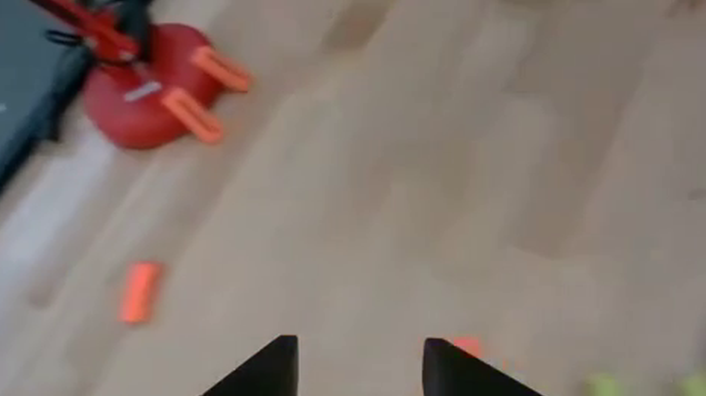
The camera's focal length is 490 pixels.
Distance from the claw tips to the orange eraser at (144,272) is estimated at 34.9 cm.
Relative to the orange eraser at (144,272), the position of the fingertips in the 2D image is lower.
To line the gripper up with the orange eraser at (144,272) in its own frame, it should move 15.6 cm to the left and 8.9 cm down.
